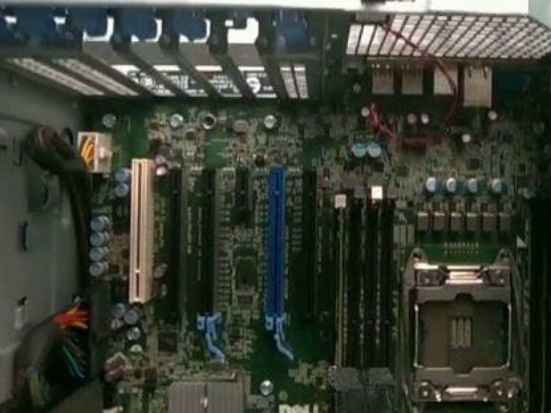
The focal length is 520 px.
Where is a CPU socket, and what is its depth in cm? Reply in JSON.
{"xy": [465, 324], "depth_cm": 32.8}
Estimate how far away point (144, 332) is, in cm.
32.4
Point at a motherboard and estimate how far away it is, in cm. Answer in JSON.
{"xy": [294, 255], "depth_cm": 32.8}
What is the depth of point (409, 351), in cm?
32.6
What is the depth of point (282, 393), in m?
0.325
